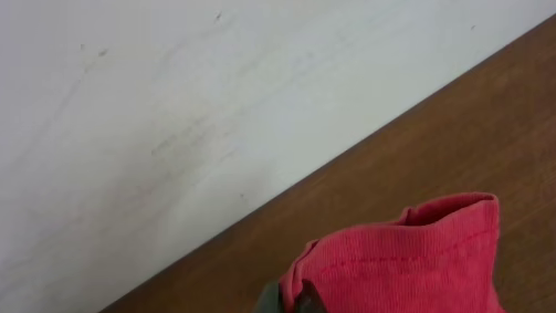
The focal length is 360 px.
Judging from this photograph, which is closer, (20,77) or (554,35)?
(20,77)

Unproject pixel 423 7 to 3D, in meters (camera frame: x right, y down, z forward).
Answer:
(0.114, -0.117, 0.279)

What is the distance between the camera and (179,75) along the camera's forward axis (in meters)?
0.25

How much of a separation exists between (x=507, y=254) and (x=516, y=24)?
0.22m

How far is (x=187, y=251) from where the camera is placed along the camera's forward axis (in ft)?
1.35

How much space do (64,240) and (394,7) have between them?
340 mm

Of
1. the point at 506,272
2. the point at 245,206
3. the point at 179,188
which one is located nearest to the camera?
the point at 506,272

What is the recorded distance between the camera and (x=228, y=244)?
396 mm

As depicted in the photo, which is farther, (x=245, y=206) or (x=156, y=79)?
(x=245, y=206)

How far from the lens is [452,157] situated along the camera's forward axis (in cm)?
32.4

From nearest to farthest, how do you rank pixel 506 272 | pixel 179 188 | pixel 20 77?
pixel 20 77
pixel 506 272
pixel 179 188

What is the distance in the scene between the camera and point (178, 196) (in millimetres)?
337

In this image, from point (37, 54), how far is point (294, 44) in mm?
158

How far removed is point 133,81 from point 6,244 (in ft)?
0.63

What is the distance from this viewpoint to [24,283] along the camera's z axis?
349mm

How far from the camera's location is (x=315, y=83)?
0.30 m

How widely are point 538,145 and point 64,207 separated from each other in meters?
0.40

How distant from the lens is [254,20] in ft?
0.78

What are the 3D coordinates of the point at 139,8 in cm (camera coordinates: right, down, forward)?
(-7.7, -8.3, 20.8)

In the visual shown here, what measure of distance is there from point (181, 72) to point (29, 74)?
3.37 inches

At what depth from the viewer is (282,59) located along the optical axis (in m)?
0.27

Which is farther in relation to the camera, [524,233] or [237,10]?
[524,233]

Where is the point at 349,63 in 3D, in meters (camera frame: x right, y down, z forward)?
(0.059, -0.076, 0.294)
